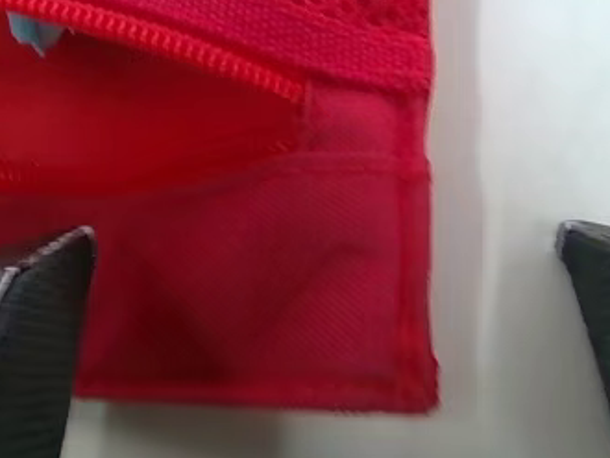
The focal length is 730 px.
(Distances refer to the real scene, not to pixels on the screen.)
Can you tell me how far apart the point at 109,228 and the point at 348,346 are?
37mm

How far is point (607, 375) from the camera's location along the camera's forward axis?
0.287ft

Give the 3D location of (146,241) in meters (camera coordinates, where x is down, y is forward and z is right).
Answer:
(0.002, 0.099, -0.022)

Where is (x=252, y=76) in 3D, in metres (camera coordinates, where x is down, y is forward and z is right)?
(-0.020, 0.095, -0.007)

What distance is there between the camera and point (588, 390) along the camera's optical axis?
0.325 feet

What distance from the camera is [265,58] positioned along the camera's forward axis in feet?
0.321

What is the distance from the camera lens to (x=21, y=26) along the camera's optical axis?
105 mm

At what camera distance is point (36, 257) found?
0.253 ft

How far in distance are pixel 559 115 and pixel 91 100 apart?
7.4 cm

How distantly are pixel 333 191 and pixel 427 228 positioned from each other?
1.4cm

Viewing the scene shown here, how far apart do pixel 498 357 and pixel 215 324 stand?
39mm

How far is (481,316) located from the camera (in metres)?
0.105

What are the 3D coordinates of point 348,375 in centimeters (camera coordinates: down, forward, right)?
(1.8, 9.1, 0.5)

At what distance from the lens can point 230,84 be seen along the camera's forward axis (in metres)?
0.102

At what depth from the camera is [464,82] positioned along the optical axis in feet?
0.402

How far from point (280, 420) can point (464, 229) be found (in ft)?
0.130

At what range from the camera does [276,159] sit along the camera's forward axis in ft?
0.331
